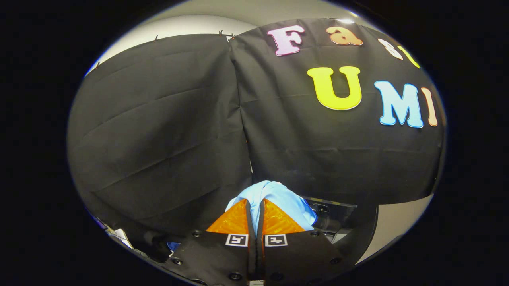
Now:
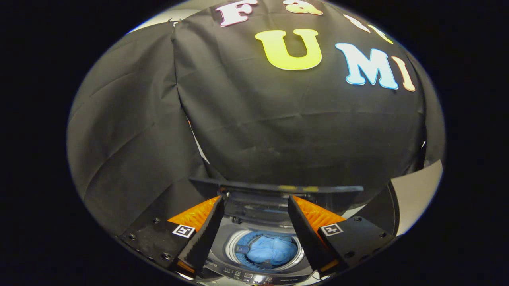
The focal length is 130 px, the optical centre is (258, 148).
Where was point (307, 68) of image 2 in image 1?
[349, 109]
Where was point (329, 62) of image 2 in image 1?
[367, 102]
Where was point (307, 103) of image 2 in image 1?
[344, 140]
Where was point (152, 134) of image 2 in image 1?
[214, 146]
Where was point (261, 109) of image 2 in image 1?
[307, 140]
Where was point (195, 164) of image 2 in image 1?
[244, 176]
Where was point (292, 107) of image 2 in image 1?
[332, 142]
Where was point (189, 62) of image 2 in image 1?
[251, 89]
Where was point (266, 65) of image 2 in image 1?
[315, 103]
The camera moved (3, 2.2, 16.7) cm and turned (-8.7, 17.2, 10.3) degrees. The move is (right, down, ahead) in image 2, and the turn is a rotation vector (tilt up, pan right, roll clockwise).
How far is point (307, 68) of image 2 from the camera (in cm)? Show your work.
Match in image 1: (349, 109)
Lens distortion: too large to triangulate
Depth by eye ≈ 49.8 cm
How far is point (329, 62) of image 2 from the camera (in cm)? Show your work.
Match in image 1: (367, 102)
Lens distortion: too large to triangulate
Depth by eye ≈ 43.5 cm
